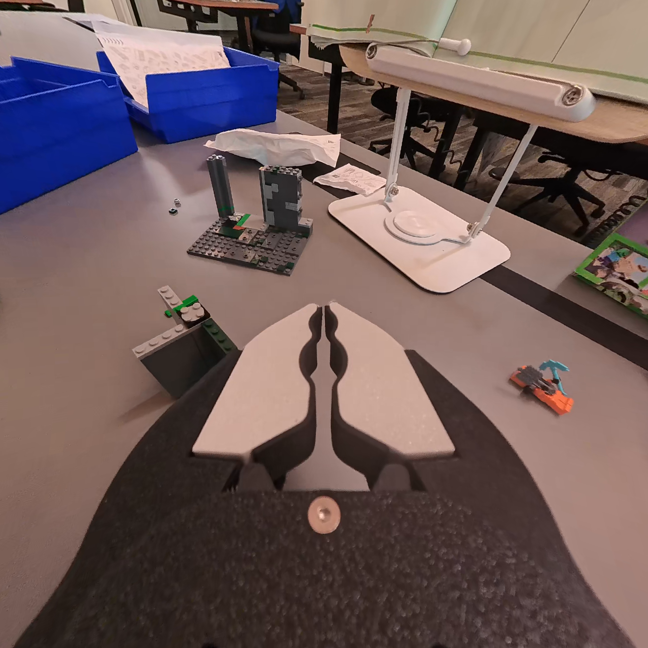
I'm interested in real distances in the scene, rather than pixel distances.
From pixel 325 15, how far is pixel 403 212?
236 mm

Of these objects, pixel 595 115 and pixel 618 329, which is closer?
pixel 595 115

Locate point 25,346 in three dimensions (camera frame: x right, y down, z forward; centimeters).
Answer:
(-25.4, 1.9, 23.1)

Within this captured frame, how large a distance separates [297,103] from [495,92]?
3.90m

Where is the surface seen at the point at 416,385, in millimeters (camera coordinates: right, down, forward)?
(28, 19, 82)

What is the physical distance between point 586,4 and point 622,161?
142.2cm

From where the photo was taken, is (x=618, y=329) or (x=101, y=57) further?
(x=101, y=57)

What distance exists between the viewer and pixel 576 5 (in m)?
0.20

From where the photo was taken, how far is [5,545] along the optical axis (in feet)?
0.50

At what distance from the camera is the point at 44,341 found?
0.775ft

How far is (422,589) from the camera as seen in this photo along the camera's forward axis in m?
0.04

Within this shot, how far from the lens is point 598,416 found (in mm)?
225

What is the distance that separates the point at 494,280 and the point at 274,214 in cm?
28.3

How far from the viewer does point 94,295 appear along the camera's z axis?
0.892 ft

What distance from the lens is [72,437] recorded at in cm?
19.0

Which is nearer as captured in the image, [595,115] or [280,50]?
[595,115]

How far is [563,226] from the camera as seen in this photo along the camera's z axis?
177.9cm
